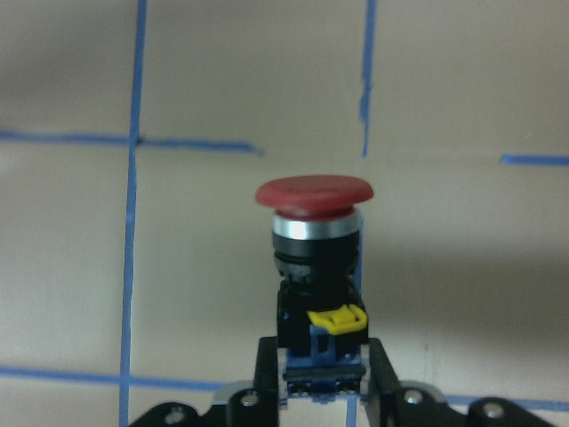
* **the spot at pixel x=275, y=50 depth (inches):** 17
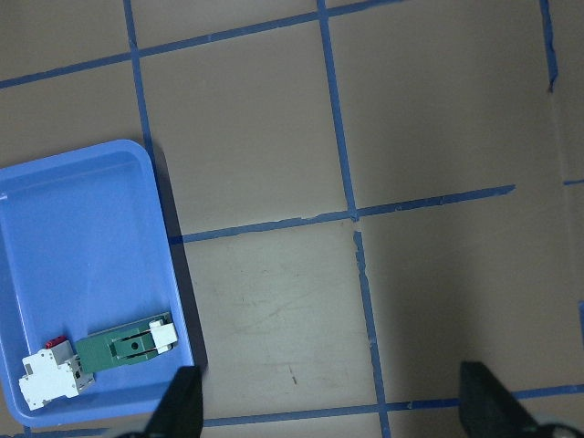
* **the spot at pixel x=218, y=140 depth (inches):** 21
